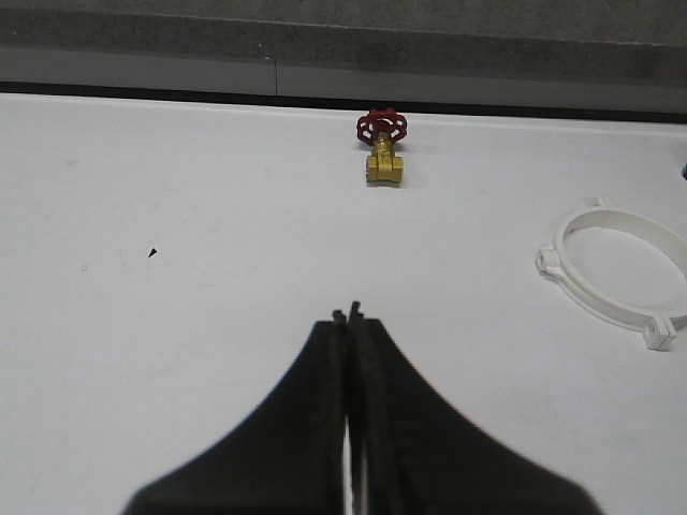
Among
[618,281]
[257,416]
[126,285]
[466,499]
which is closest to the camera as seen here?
[466,499]

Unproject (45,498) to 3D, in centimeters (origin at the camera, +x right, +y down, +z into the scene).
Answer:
(-17.0, 15.0, 30.1)

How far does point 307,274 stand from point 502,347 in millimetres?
160

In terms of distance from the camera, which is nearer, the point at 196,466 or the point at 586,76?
the point at 196,466

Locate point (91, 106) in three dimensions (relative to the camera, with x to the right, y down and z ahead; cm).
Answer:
(-27.5, -13.8, 57.8)

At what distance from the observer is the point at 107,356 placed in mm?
366

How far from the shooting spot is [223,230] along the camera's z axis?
1.500 feet

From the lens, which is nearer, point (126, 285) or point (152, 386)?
point (152, 386)

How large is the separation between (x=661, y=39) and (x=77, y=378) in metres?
0.63

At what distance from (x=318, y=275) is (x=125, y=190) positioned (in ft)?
0.67

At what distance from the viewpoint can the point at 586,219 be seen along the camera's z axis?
0.48m

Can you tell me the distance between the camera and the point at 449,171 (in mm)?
534

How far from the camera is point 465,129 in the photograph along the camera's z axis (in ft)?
1.93

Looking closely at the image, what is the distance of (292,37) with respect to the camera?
542mm

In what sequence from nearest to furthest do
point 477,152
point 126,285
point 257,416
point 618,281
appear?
point 257,416 → point 126,285 → point 618,281 → point 477,152

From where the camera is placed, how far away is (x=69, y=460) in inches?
12.43

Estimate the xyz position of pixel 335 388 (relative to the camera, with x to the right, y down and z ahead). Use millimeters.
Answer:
(-2, 27, 91)

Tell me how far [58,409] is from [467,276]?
0.31 metres

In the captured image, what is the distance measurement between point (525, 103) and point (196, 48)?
367 mm

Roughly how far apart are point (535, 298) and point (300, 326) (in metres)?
0.19

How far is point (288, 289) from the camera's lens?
416 millimetres

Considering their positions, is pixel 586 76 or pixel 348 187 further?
pixel 586 76

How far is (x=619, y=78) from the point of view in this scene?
0.57 m
